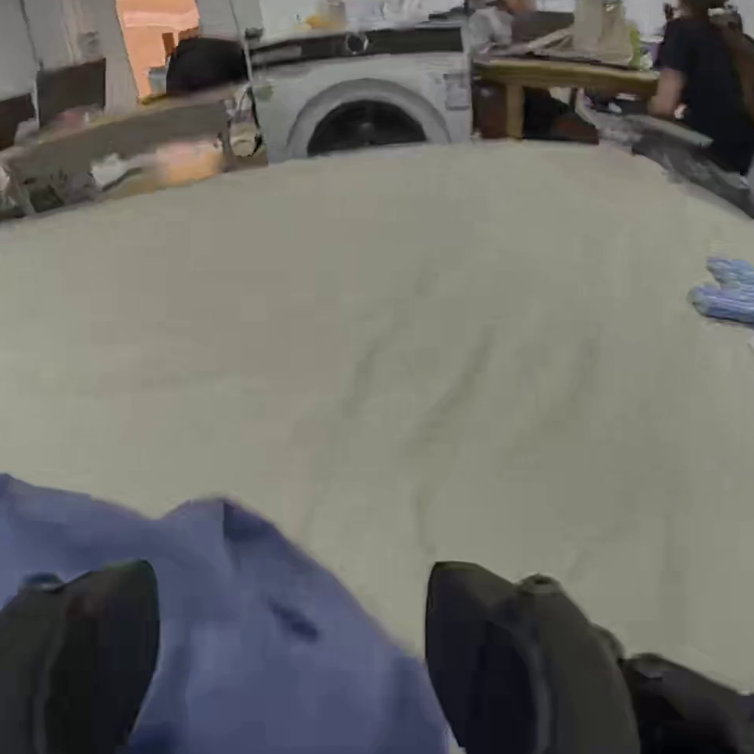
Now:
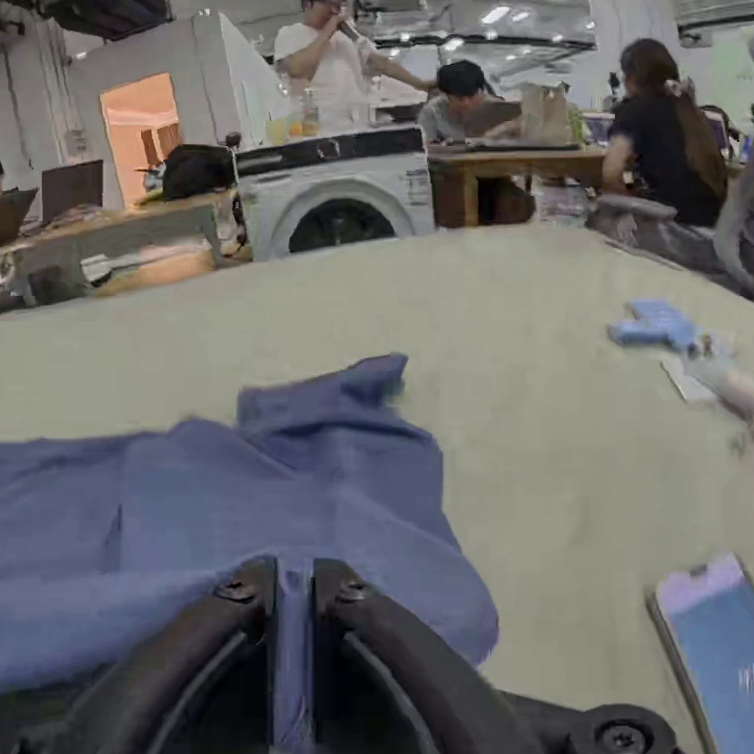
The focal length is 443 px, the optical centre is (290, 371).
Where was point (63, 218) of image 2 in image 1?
[59, 121]
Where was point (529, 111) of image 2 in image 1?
[583, 20]
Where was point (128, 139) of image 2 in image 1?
[146, 40]
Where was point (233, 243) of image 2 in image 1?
[249, 145]
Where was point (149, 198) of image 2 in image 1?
[155, 96]
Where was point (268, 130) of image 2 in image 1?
[288, 23]
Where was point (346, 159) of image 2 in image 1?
[375, 56]
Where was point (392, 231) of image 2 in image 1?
[424, 137]
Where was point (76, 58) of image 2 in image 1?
out of view
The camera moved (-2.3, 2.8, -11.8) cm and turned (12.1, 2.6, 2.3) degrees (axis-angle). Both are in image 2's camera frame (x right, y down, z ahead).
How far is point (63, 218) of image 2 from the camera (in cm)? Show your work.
Same point in image 1: (59, 121)
Lens distortion: too large to triangulate
Depth by eye ≈ 132.3 cm
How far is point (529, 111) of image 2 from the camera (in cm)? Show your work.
Same point in image 1: (583, 20)
Lens distortion: too large to triangulate
Depth by eye ≈ 114.3 cm
